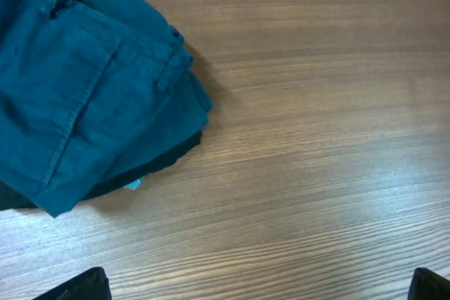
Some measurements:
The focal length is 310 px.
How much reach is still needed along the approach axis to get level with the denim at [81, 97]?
22.1 centimetres
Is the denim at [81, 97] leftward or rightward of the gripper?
Left
